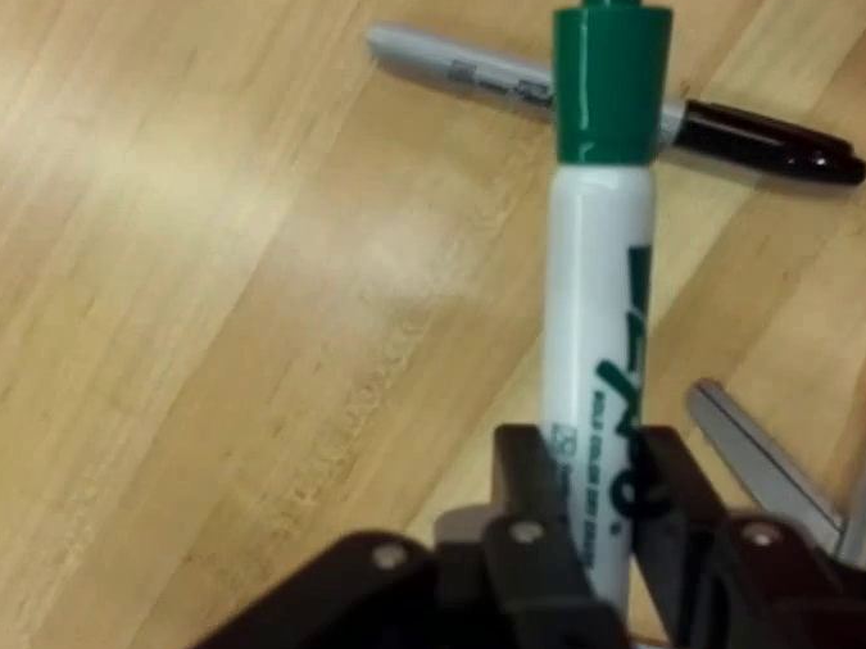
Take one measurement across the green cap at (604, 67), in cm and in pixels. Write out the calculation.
True span ≈ 1.7 cm
Edges: (554, 67), (665, 67)
Span in pixels = 665 - 554 = 111 px
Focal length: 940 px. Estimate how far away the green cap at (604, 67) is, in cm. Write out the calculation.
Depth = focal length · true span / span in pixels = 940 · 1.7 / 111 = 14.4 cm
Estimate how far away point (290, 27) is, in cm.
26.1
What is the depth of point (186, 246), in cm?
27.3
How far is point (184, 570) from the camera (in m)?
0.291
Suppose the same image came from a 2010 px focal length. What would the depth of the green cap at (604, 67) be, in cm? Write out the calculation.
Depth = focal length · true span / span in pixels = 2010 · 1.7 / 111 = 30.8 cm
